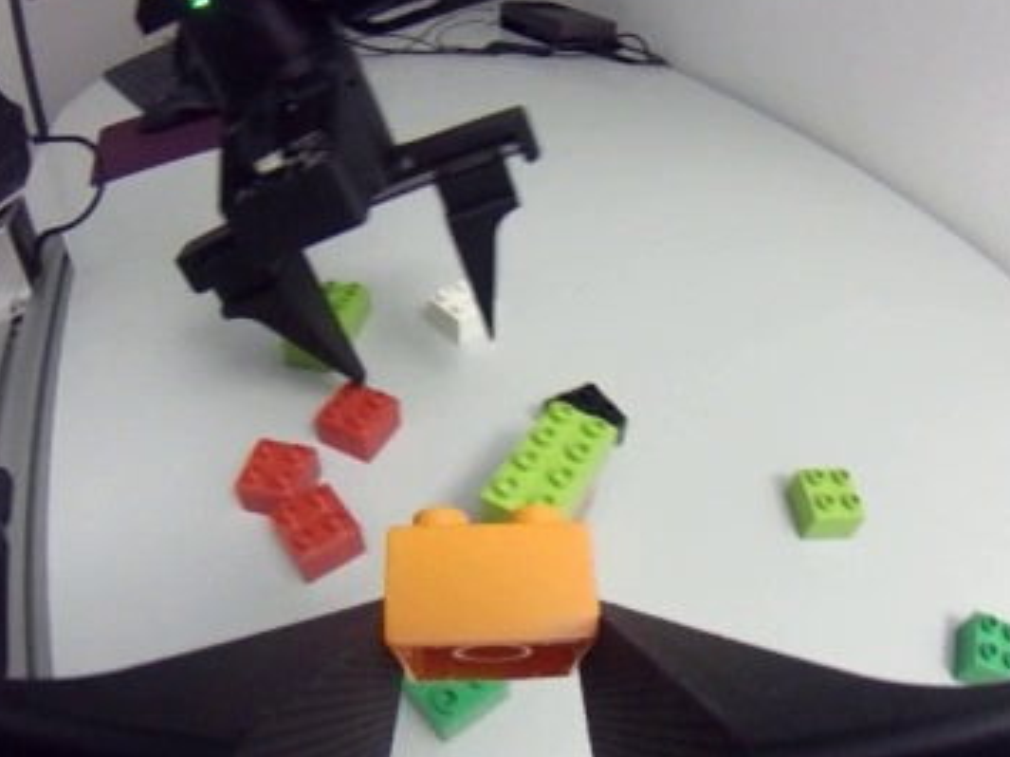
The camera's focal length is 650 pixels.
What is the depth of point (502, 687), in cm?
22.6
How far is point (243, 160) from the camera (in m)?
0.186
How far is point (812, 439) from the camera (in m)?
0.344
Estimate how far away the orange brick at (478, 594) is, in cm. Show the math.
Real size ≈ 3.2 cm
Edge pixels: (386, 599), (593, 588)
Size in pixels = √((593 - 386)² + (599 - 588)²) = 207 px
Depth = focal length · real size / size in pixels = 650 · 3.2 / 207 = 10.0 cm
